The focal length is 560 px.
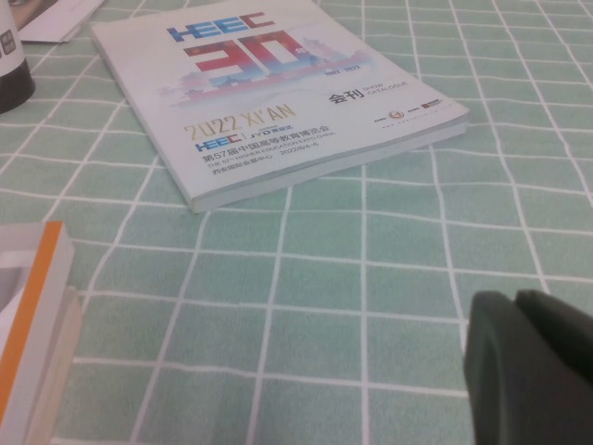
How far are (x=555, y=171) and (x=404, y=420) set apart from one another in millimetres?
223

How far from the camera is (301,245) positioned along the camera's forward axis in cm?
31.8

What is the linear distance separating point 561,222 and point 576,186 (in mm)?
43

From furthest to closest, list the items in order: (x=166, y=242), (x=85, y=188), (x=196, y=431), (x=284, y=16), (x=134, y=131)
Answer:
(x=284, y=16)
(x=134, y=131)
(x=85, y=188)
(x=166, y=242)
(x=196, y=431)

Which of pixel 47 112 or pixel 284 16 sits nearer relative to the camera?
pixel 47 112

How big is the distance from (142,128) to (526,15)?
16.65 inches

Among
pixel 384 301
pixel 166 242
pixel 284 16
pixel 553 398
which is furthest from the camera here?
pixel 284 16

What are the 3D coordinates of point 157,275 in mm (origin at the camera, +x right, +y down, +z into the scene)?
(-70, 25, 300)

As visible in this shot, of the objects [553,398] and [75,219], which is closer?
[553,398]

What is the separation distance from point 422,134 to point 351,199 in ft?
0.278

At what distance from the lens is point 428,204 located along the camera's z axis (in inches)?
13.69

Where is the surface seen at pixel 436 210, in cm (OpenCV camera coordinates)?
(9.0, -1.1, 34.3)

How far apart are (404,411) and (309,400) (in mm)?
41

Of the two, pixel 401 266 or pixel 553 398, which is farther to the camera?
pixel 401 266

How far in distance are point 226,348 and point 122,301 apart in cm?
6.2

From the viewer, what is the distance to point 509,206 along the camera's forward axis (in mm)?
347

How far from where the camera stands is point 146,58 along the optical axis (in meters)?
0.487

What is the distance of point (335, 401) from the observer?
0.243 meters

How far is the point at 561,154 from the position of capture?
392mm

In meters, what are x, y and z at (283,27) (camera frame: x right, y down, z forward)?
(-0.005, -0.192, 0.538)

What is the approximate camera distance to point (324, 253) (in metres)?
0.313

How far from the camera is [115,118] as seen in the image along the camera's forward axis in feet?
1.398

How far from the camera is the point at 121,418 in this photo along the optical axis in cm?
23.8
